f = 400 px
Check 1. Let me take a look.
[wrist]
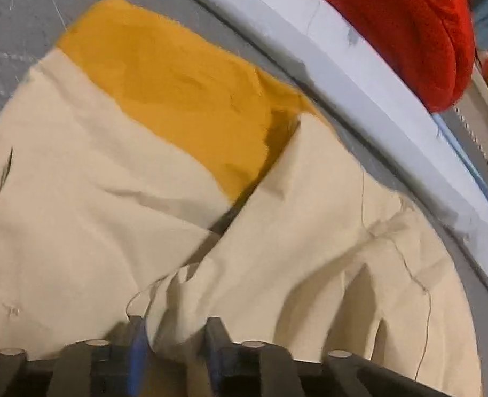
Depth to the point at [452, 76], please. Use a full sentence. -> The camera sees the point at [452, 76] at a depth of 21.4 inches.
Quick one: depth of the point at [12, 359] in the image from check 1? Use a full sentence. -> The range from the camera to the point at [12, 359] in the image from check 1 is 3.1 inches.
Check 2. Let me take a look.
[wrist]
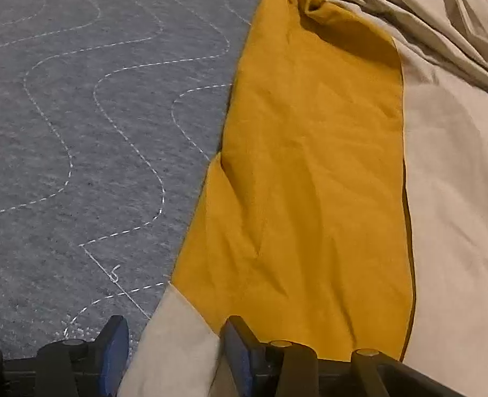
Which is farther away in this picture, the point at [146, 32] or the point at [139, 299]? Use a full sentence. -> Ranking the point at [146, 32] and the point at [139, 299] by depth, the farther comes out as the point at [146, 32].
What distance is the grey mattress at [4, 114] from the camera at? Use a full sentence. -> The camera's distance to the grey mattress at [4, 114] comes out to 8.4 inches.
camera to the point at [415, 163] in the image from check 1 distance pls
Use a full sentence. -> Seen from the camera, the point at [415, 163] in the image from check 1 lies at a depth of 19.6 inches.
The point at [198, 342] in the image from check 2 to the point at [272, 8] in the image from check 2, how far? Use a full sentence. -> A straight line from the point at [198, 342] in the image from check 2 to the point at [272, 8] in the image from check 2 would be 10.5 inches long.
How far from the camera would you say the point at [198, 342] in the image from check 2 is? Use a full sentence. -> The z-distance from the camera to the point at [198, 342] in the image from check 2 is 6.7 inches.
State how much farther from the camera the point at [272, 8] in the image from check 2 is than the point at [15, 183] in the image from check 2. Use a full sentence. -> Subtracting the depth of the point at [15, 183] in the image from check 2 from that of the point at [272, 8] in the image from check 2 gives 4.5 inches.
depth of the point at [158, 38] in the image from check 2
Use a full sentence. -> The point at [158, 38] in the image from check 2 sits 11.0 inches from the camera.
